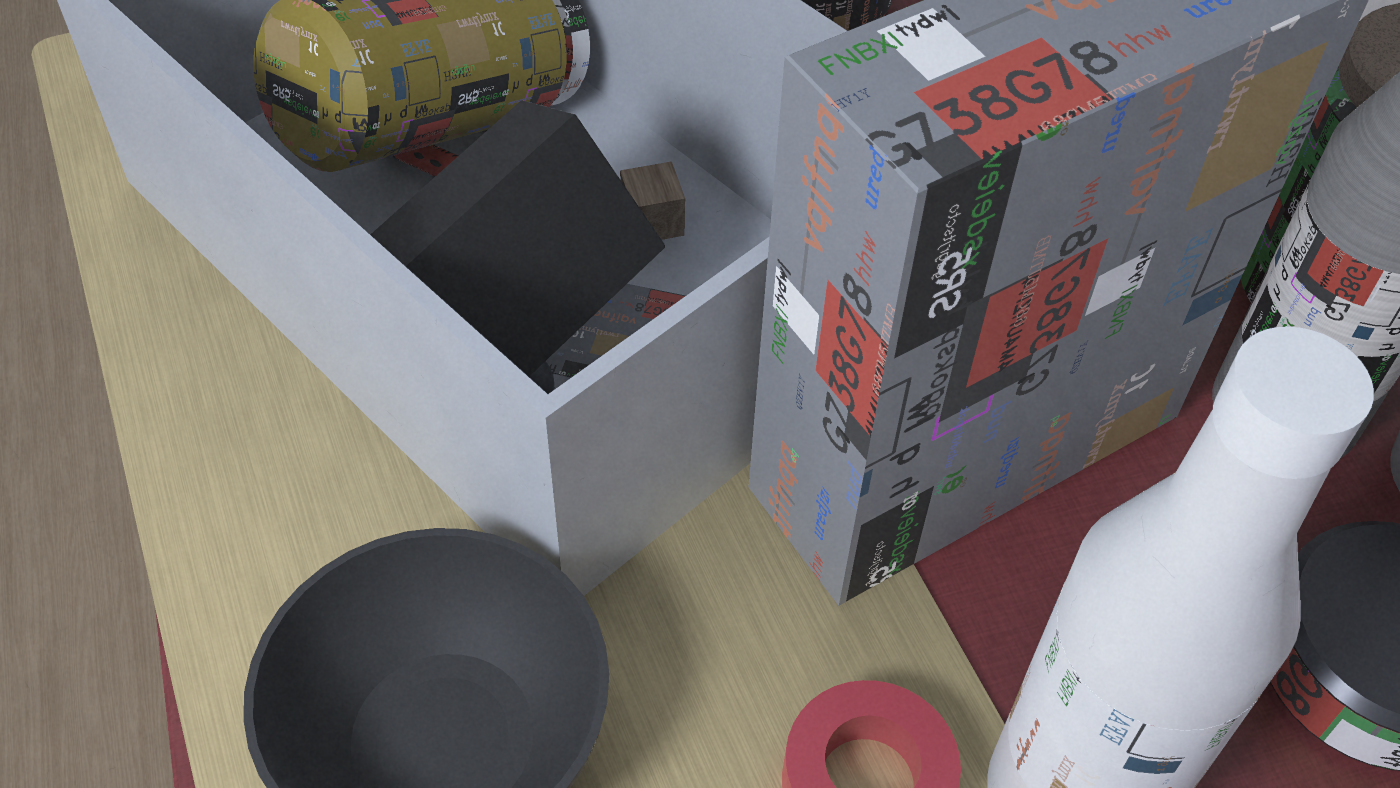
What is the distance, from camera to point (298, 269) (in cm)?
56.5

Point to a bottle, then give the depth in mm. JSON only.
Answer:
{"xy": [1188, 585], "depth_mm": 375}

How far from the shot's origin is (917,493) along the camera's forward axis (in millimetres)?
525

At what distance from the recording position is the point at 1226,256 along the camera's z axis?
1.727 feet

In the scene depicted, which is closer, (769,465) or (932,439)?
(932,439)

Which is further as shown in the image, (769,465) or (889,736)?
(769,465)

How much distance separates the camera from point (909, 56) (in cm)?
41.9

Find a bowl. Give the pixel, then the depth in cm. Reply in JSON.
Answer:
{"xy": [428, 670], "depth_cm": 53.6}

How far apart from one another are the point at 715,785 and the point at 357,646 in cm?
13.3

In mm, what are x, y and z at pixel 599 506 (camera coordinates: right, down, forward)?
(-35, 39, 525)

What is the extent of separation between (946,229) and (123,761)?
4.178 ft

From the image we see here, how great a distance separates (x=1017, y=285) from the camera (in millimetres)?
455

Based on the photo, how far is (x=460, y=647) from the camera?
0.54m

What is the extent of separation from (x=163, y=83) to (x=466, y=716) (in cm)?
25.7

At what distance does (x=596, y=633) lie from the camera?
500mm

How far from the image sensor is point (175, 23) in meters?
0.64

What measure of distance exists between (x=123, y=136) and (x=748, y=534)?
1.039ft

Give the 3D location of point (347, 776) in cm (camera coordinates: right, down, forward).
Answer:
(-11.8, 12.8, 50.9)

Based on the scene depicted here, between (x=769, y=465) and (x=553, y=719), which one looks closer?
(x=553, y=719)
